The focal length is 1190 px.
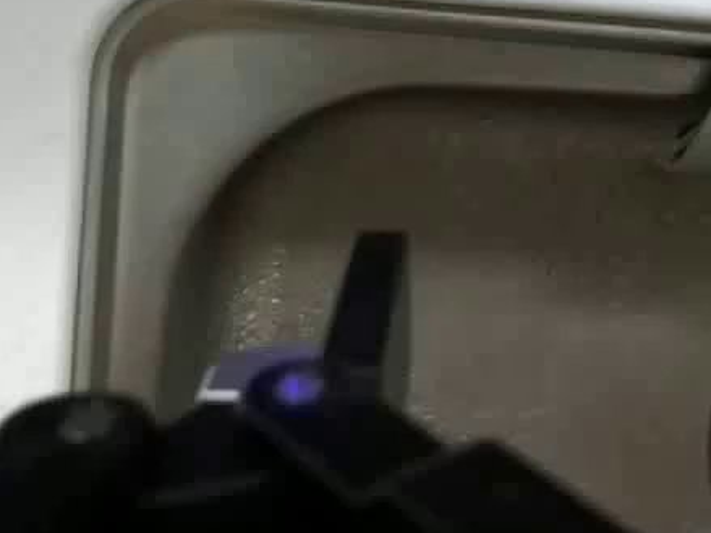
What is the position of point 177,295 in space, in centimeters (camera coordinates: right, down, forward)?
(-6.4, 1.0, 45.4)

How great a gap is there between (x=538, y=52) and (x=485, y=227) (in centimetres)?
9.1

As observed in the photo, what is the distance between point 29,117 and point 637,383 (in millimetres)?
276

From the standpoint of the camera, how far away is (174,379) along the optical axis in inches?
18.80

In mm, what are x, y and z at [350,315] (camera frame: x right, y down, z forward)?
(0, 5, 134)

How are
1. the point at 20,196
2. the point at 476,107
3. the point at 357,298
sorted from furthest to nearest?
1. the point at 476,107
2. the point at 20,196
3. the point at 357,298

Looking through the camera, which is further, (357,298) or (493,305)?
(493,305)

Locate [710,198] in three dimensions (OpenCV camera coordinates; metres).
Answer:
(0.155, -0.029, 0.504)

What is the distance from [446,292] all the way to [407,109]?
0.081m

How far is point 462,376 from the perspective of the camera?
51.2cm

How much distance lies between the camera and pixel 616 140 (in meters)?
0.490

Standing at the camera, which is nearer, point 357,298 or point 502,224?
point 357,298

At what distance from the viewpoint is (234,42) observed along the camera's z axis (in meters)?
0.430

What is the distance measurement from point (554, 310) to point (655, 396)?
63 millimetres

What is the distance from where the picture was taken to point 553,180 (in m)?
0.495

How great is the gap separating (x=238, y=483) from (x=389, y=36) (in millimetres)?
334

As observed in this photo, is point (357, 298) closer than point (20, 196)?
Yes

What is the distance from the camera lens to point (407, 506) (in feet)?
0.304

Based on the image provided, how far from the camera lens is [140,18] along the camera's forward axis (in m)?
0.419

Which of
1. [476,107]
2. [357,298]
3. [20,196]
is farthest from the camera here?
[476,107]

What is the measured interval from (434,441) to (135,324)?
1.148 feet

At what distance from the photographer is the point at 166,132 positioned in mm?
435

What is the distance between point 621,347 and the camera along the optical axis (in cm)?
51.9
